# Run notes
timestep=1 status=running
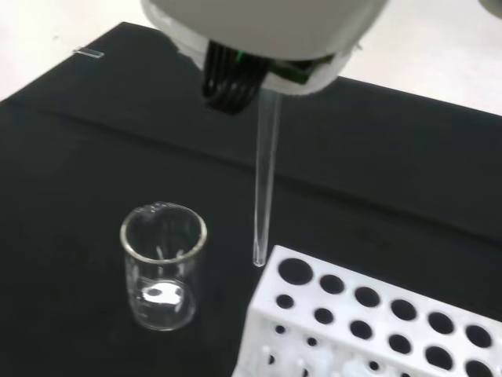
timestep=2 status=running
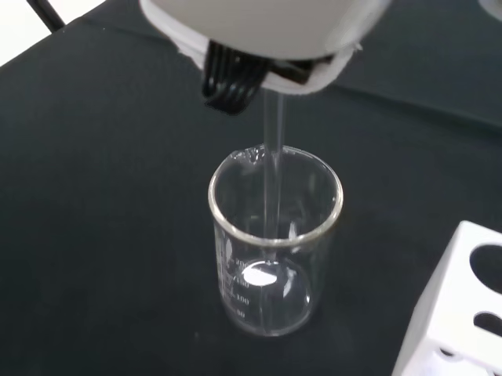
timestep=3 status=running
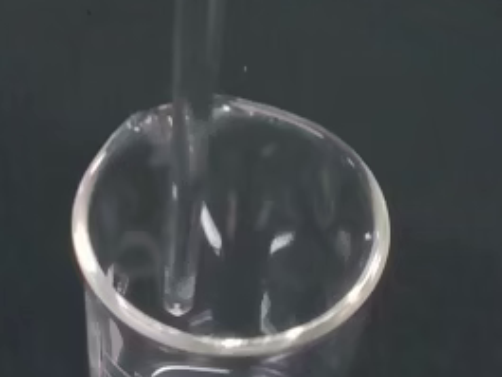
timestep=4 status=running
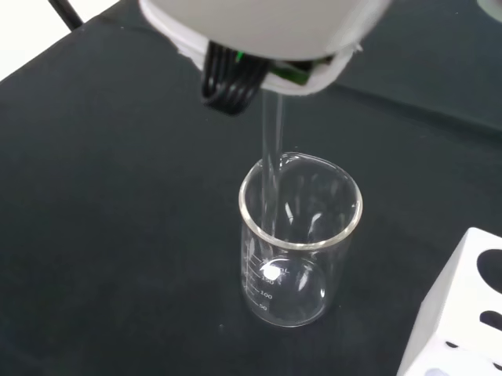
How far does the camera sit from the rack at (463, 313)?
~9.1 inches.
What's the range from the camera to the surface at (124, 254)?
~13.9 inches.
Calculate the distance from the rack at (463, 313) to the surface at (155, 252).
~8.3 inches.
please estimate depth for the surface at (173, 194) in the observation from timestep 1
~22.6 inches.
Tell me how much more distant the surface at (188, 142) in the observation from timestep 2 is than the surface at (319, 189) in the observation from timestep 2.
~6.2 inches.
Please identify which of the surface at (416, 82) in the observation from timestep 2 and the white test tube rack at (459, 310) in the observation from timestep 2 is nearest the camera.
The white test tube rack at (459, 310) in the observation from timestep 2.
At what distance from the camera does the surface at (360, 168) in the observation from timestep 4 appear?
~16.3 inches.
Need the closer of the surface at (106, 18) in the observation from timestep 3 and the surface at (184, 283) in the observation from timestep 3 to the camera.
The surface at (184, 283) in the observation from timestep 3.
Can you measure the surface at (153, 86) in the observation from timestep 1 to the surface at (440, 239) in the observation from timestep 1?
~19.0 inches.
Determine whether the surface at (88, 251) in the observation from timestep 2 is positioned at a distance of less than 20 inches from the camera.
Yes.
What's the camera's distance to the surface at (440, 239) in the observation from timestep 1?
~22.3 inches.
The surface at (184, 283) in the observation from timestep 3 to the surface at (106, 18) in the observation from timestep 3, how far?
~6.3 inches.
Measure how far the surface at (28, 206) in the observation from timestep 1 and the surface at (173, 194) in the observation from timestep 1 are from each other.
~6.2 inches.
